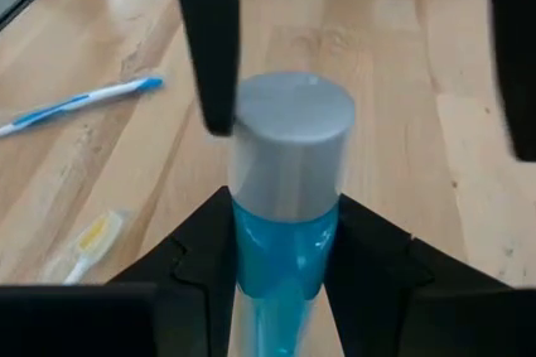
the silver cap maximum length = 2.9cm
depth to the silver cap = 7.0cm
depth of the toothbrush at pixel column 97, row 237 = 22.5cm
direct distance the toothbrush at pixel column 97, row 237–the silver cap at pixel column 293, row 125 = 18.7cm
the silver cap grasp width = 2.0cm
